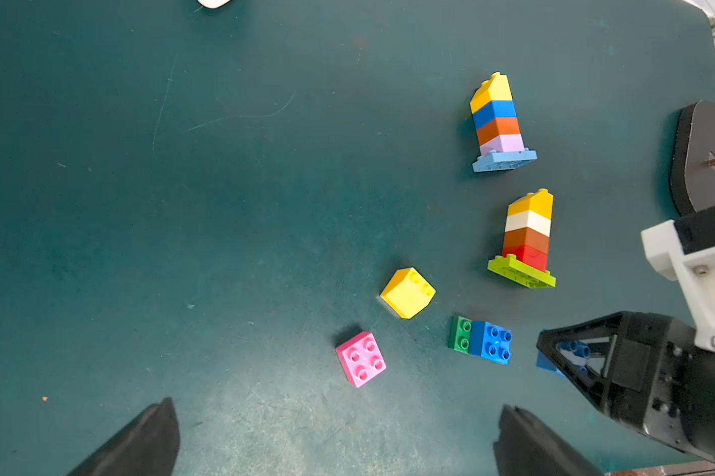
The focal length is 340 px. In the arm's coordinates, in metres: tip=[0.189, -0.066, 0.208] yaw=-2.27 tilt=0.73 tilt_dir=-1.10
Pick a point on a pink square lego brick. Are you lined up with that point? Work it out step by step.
Pink square lego brick: pixel (358, 353)
Where the gripper would land, going straight down: (260, 349)
Error right in the picture: about 0.078 m
Error up in the picture: about -0.004 m
Picture right, in the arm's axes = (cos(yaw), sin(yaw)) = (cos(-2.27), sin(-2.27)) = (-0.644, -0.765)
Picture up, in the arm's axes = (-sin(yaw), cos(yaw)) = (0.765, -0.644)
Move = error right * picture right + error up * picture up = 0.078 * (-0.644, -0.765) + (-0.004) * (0.765, -0.644) = (-0.053, -0.057) m
New position = tip + move = (0.189, -0.066) + (-0.053, -0.057) = (0.136, -0.123) m
Length of the move = sqrt((-0.053)^2 + (-0.057)^2) = 0.078 m
Lined up (within 0.02 m)? 0.078 >= 0.02, so no
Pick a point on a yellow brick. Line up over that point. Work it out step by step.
Yellow brick: pixel (409, 294)
Where the gripper would land, going straight down: (260, 349)
Error right in the picture: about 0.126 m
Error up in the picture: about 0.042 m
Picture right, in the arm's axes = (cos(yaw), sin(yaw)) = (cos(-2.27), sin(-2.27)) = (-0.644, -0.765)
Picture up, in the arm's axes = (-sin(yaw), cos(yaw)) = (0.765, -0.644)
Move = error right * picture right + error up * picture up = 0.126 * (-0.644, -0.765) + 0.042 * (0.765, -0.644) = (-0.049, -0.123) m
New position = tip + move = (0.189, -0.066) + (-0.049, -0.123) = (0.140, -0.189) m
Length of the move = sqrt((-0.049)^2 + (-0.123)^2) = 0.132 m
Lined up before the move (within 0.02 m)? 0.132 >= 0.02, so no
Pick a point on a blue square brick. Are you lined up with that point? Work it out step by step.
Blue square brick: pixel (490, 344)
Where the gripper would land, going straight down: (260, 349)
Error right in the picture: about 0.210 m
Error up in the picture: about -0.003 m
Picture right, in the arm's axes = (cos(yaw), sin(yaw)) = (cos(-2.27), sin(-2.27)) = (-0.644, -0.765)
Picture up, in the arm's axes = (-sin(yaw), cos(yaw)) = (0.765, -0.644)
Move = error right * picture right + error up * picture up = 0.210 * (-0.644, -0.765) + (-0.003) * (0.765, -0.644) = (-0.138, -0.159) m
New position = tip + move = (0.189, -0.066) + (-0.138, -0.159) = (0.051, -0.225) m
Length of the move = sqrt((-0.138)^2 + (-0.159)^2) = 0.211 m
Lined up (within 0.02 m)? 0.211 >= 0.02, so no
